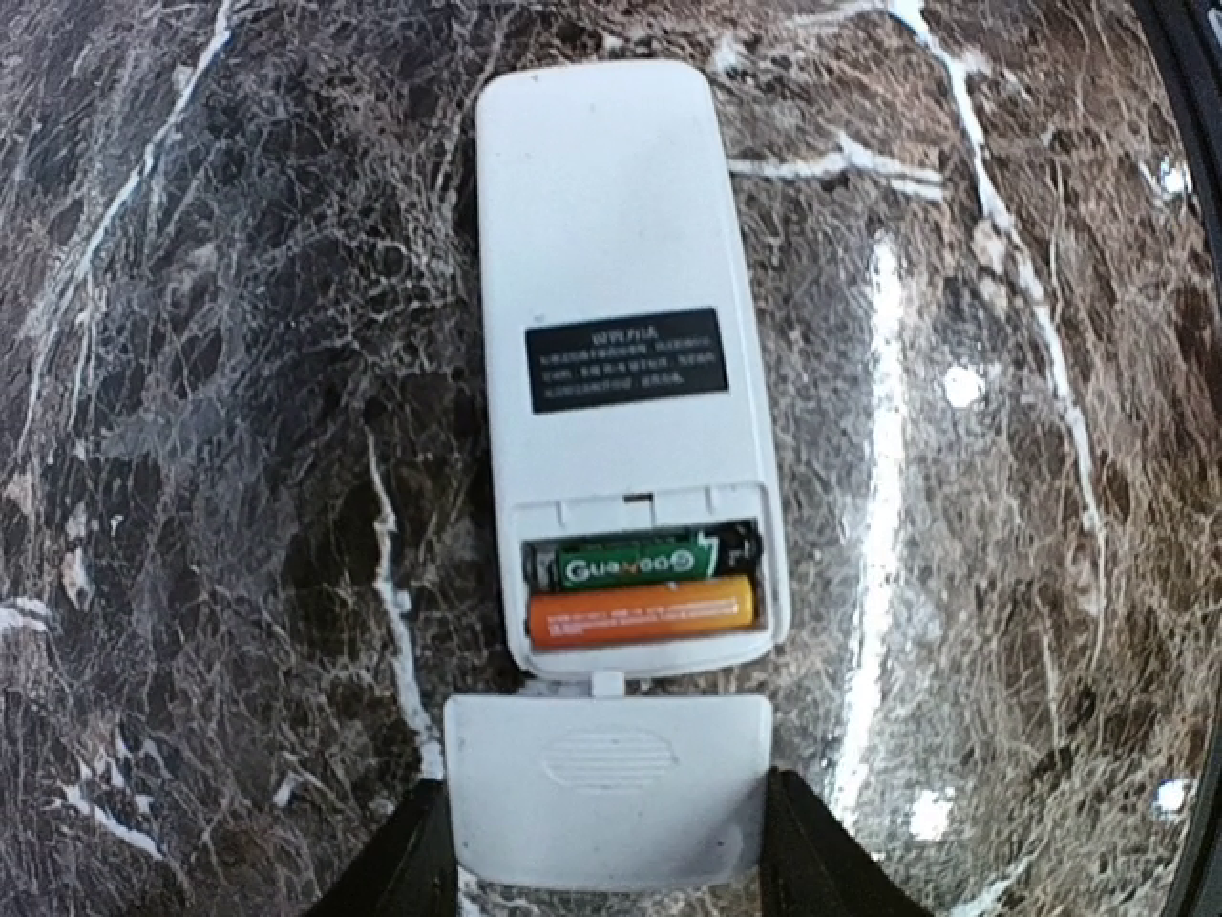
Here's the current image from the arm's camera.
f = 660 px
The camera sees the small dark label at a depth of 12.1 cm.
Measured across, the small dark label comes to 1.5 cm.
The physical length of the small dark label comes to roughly 3.6 cm.
